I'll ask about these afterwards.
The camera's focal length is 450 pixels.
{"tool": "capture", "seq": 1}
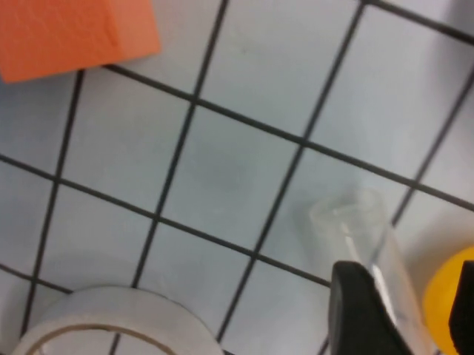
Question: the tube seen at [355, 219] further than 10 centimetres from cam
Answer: Yes.

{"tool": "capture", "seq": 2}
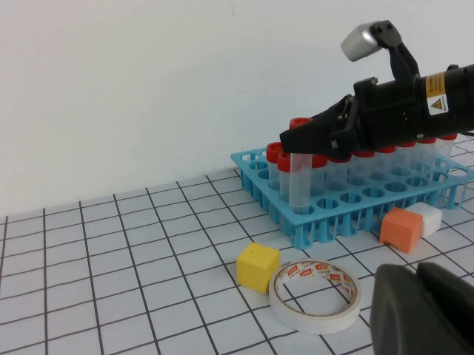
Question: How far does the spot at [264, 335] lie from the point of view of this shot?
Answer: 41.8 centimetres.

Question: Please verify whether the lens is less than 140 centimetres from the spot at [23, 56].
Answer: Yes.

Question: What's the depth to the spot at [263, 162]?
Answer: 63.4 centimetres.

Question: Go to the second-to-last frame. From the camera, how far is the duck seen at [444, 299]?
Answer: 14.4 centimetres.

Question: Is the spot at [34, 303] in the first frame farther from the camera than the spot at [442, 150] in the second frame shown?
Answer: No.

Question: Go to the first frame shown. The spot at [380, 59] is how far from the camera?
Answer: 14.2 centimetres.

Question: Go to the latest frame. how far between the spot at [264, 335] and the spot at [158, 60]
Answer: 38.6 centimetres.

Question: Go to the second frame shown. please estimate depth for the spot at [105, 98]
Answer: 60.7 centimetres.

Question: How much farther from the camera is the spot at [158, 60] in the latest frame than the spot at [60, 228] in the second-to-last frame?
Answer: 43.6 centimetres.

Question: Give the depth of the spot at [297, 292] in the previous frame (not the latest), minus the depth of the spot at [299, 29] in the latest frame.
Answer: -50.8 centimetres.

